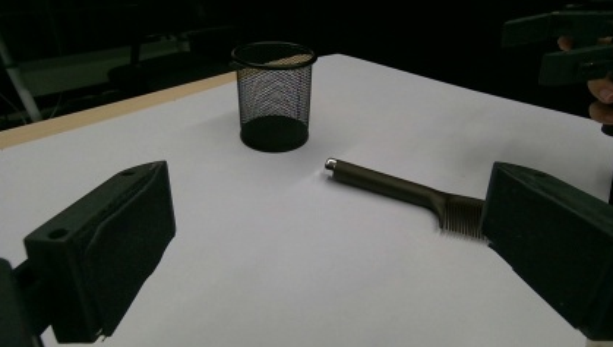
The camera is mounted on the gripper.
the cup seen at x=275, y=95 depth estimate	32 centimeters
camera range to the comb seen at x=397, y=188	29 centimeters
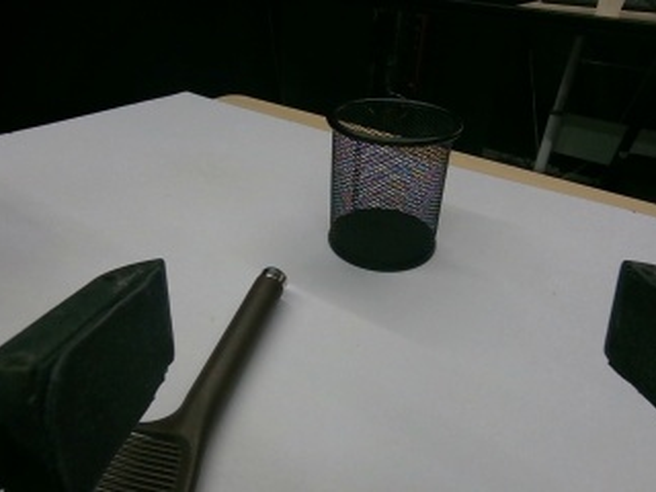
the cup seen at x=390, y=183 depth estimate	28 centimeters
camera range to the spot at pixel x=591, y=130	147 centimeters
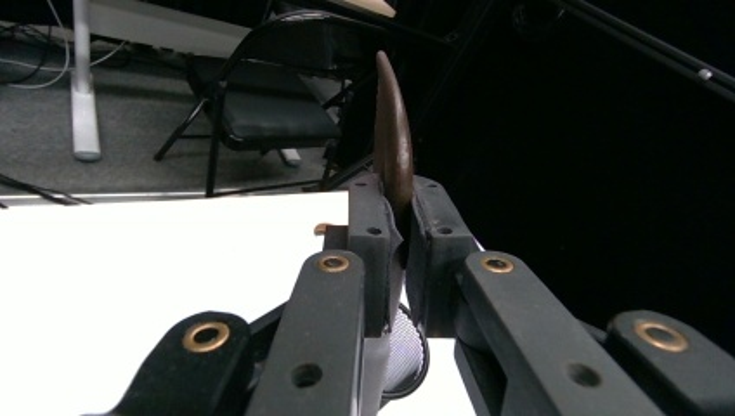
the blade seen at x=392, y=137 depth estimate	10 centimeters
camera range to the spot at pixel x=87, y=52	128 centimeters
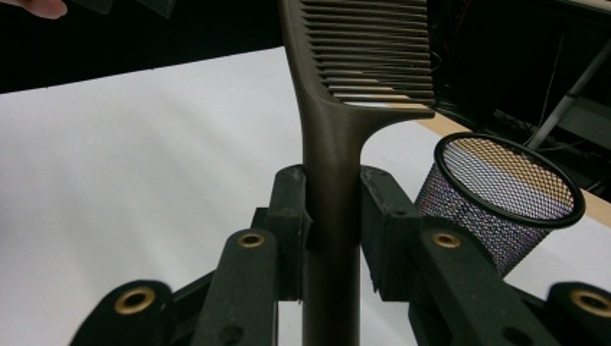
the handle seen at x=329, y=216 depth estimate	9 centimeters
camera range to the spot at pixel x=92, y=110	36 centimeters
